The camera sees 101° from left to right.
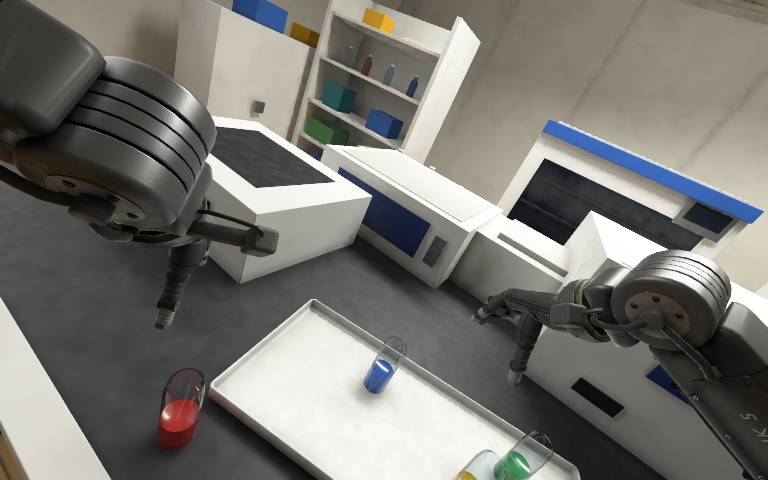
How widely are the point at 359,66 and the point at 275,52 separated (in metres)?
0.930

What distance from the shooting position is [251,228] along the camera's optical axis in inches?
8.68

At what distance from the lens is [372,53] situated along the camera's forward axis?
3.252 meters

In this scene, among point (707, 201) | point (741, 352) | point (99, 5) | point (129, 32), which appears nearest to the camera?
point (741, 352)

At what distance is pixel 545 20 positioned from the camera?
411.5 cm

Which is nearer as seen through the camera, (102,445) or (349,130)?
(102,445)

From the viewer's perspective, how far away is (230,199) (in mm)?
644

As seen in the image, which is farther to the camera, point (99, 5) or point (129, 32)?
point (129, 32)

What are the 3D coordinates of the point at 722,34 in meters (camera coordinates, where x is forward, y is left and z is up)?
(3.368, -3.608, 2.190)

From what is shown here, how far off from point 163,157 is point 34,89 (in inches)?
1.87

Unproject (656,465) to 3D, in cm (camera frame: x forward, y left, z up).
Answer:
(70.5, -60.8, -50.3)

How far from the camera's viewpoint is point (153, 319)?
21.33 inches

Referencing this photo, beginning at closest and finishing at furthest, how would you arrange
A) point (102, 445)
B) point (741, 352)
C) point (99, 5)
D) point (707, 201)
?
point (741, 352)
point (102, 445)
point (707, 201)
point (99, 5)

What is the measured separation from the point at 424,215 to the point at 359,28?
2810 mm

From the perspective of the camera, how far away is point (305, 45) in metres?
2.963

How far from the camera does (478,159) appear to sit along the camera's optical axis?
4.886 m

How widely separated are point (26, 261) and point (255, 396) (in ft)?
1.513

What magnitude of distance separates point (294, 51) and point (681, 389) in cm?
340.3

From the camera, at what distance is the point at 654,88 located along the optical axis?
146.45 inches

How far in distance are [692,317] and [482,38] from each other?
533.3 cm

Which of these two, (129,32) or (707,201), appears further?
(129,32)

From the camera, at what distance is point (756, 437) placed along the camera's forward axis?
9.32 inches

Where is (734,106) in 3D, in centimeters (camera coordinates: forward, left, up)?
(342.8, -380.2, 144.8)
